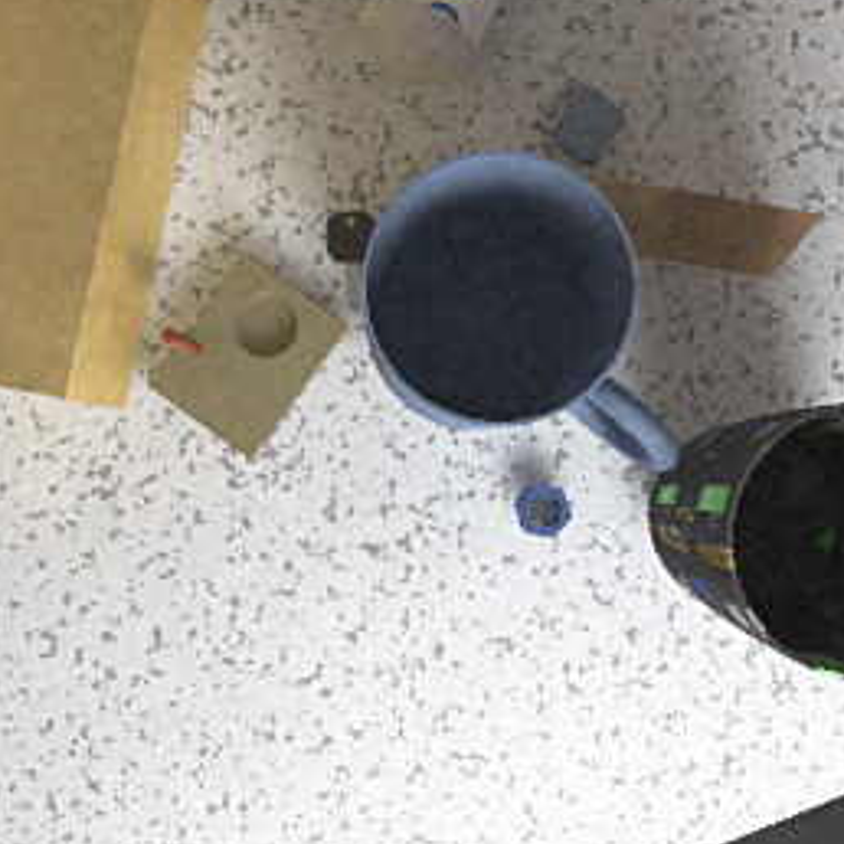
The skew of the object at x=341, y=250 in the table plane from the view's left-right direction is 88 degrees.
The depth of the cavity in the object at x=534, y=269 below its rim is 4.0 inches.
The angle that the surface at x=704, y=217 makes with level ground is 73 degrees.
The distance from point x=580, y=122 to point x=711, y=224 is 2.6 inches.
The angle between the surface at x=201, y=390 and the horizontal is 0 degrees.
